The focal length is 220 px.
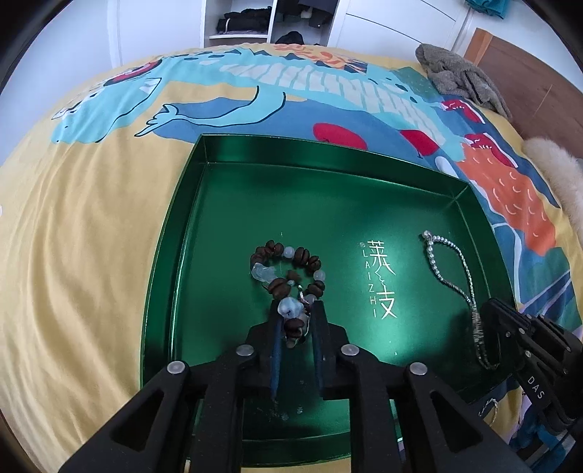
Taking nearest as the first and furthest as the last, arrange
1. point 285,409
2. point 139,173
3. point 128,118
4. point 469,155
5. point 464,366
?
1. point 285,409
2. point 464,366
3. point 139,173
4. point 128,118
5. point 469,155

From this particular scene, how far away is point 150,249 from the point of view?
5.51 inches

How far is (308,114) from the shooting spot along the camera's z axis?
0.252 m

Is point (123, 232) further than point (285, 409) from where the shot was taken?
Yes

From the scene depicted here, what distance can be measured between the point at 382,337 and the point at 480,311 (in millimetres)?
109

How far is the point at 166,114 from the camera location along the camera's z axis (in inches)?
8.72

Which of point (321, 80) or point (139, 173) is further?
point (321, 80)

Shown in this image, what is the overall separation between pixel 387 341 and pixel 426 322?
0.041 meters

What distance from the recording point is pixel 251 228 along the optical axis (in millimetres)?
162

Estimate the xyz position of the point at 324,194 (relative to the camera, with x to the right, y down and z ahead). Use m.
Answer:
(0.024, -0.046, 0.189)

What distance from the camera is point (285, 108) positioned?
0.832ft

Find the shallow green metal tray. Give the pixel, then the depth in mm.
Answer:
[233,189], 175 mm

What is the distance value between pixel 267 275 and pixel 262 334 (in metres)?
0.052

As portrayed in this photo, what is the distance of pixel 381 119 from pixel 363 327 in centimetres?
29.3

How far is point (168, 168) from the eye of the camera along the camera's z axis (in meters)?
0.175

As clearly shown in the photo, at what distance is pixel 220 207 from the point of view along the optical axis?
16.6 cm

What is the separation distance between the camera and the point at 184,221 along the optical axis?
0.465 ft

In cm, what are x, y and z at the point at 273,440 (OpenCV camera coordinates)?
(-1.3, 11.2, 9.5)
